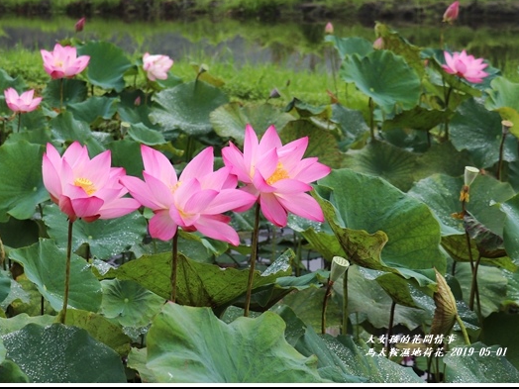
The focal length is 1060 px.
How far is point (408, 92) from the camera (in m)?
2.50
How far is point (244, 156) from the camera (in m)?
1.85
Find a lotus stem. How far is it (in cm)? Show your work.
Position in the image: (253, 259)
Opposite edges: (247, 317), (258, 203)
Apparent span = sqrt((258 - 247)^2 + (317 - 203)^2) = 115 px
Physical span ≈ 19.9 cm
Distance from the camera = focal length * physical span / apparent span = 1060 * 19.9 / 115 = 183.4 cm
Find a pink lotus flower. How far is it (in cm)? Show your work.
Position in the image: (188, 196)
Opposite edges: (124, 176), (249, 207)
Apparent span = sqrt((249 - 124)^2 + (207 - 176)^2) = 129 px
Physical span ≈ 21.8 cm
Distance from the camera = focal length * physical span / apparent span = 1060 * 21.8 / 129 = 179.1 cm
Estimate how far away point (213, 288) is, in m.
1.90
